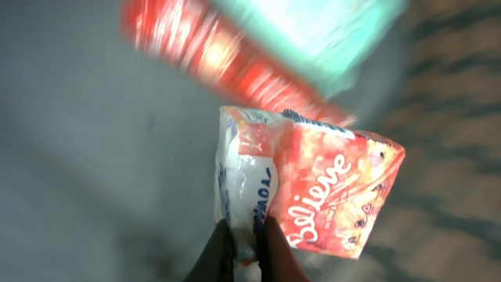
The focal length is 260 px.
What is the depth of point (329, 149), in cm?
8.9
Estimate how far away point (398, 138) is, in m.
0.17
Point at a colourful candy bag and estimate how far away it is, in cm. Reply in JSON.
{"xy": [176, 28], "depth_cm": 13.9}
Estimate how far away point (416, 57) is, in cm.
17.9
